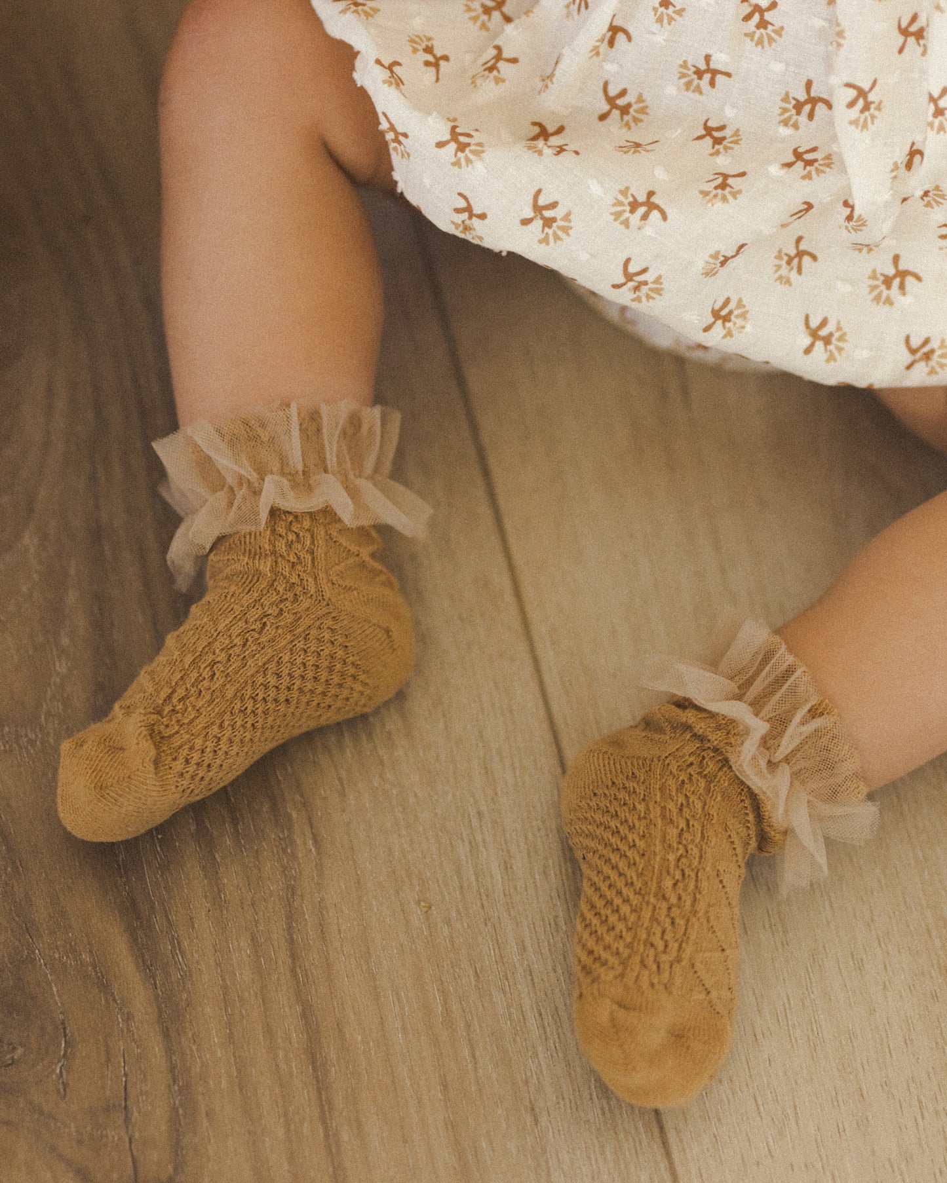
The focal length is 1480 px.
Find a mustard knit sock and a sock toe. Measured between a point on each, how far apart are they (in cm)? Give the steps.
Mustard knit sock: at (694, 857), depth ≈ 42.3 cm
Sock toe: at (651, 1045), depth ≈ 40.6 cm
Offset across the image ≈ 5.1 cm
Depth offset = 42.3 − 40.6 = 1.7 cm
Distance = √(offset across the image² + depth offset²) = √(5.1² + 1.7²) = 5.4 cm
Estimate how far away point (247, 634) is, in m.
0.443
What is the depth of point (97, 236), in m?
0.545
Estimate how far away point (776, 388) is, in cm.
53.4
